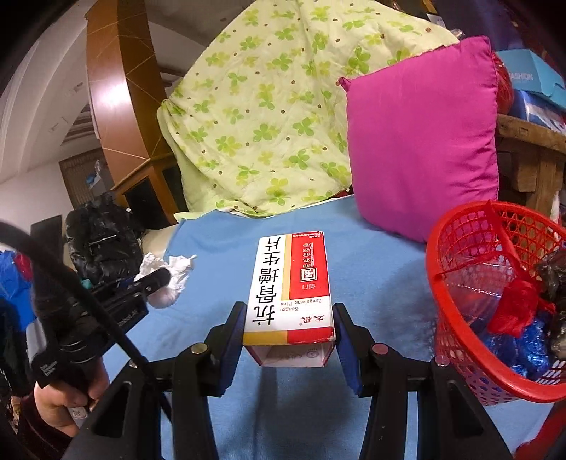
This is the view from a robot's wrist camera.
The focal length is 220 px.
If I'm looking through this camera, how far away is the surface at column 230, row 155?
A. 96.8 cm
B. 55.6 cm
A
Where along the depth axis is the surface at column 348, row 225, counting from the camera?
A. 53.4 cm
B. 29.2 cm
A
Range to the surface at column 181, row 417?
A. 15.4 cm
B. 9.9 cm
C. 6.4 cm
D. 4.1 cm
D
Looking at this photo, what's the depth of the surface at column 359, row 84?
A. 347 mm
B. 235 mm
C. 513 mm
A
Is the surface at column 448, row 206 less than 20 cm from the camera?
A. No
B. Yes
A
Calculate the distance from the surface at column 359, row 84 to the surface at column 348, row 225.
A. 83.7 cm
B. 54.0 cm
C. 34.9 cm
C
